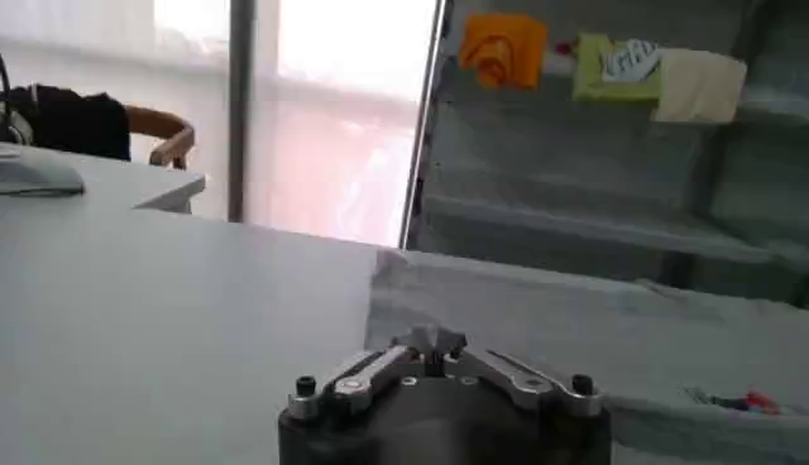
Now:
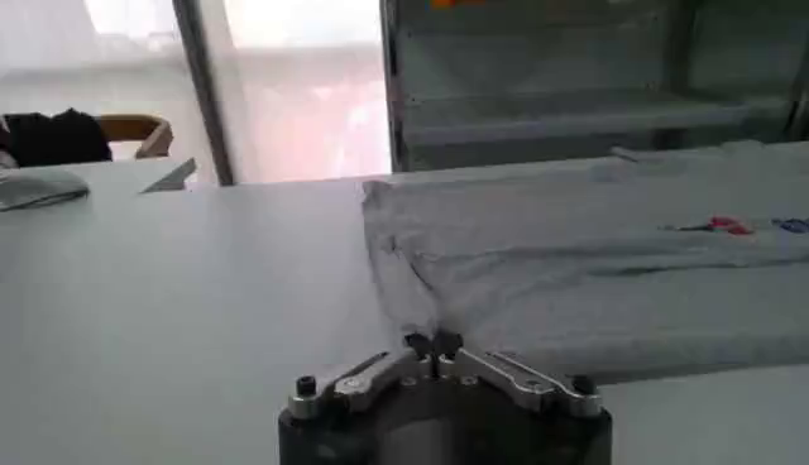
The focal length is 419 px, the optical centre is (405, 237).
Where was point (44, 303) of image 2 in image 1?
out of view
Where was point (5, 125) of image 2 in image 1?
[35, 96]
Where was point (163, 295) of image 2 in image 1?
[119, 349]
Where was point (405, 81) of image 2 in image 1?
[435, 148]
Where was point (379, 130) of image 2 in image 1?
[398, 183]
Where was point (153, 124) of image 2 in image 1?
[179, 126]
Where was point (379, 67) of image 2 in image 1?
[413, 124]
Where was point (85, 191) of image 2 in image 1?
[80, 190]
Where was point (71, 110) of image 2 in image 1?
[104, 94]
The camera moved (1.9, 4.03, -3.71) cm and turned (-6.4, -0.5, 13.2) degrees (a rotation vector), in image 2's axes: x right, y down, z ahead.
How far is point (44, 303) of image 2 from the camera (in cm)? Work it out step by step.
In image 1: out of view, so can't triangulate
Estimated depth ≈ 32.5 cm
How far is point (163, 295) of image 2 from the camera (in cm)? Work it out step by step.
In image 1: (119, 349)
Lens distortion: small
Corrected for the turn = (119, 349) rotated by (6.4, 0.5, -13.2) degrees = (160, 359)
Parallax in y = 359 - 295 = 64 px
Pixels from centre = 359 - 237 = 122 px
Depth = (focal length × move down - pixels from centre × move ahead) / parallax = (419 × 4.03 - 122 × (-3.71)) / 64 = (1688.57 - (-452.62)) / 64 = 2141.19 / 64 = 33.5 cm
